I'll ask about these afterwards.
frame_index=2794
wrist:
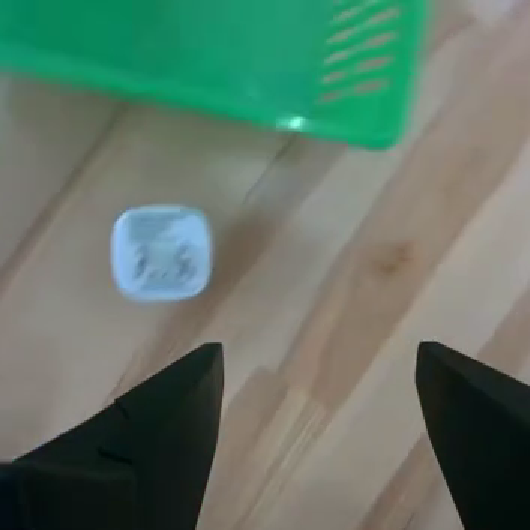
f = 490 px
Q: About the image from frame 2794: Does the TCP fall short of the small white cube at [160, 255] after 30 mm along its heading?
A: yes
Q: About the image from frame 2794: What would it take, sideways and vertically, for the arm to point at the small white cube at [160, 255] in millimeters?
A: It needs 48 mm to the left and 10 mm up.
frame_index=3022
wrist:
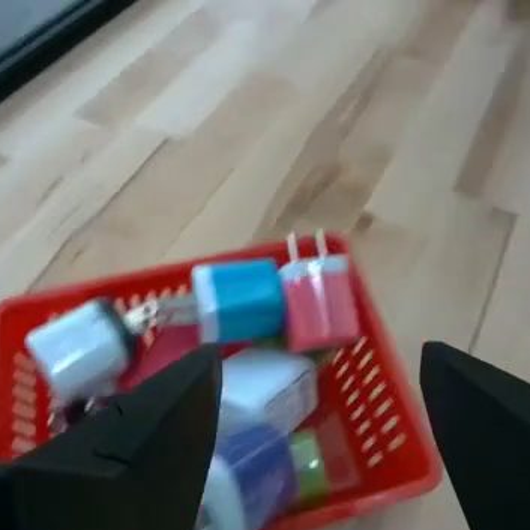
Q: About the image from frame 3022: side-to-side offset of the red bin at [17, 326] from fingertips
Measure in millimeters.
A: Something like 115 mm to the left.
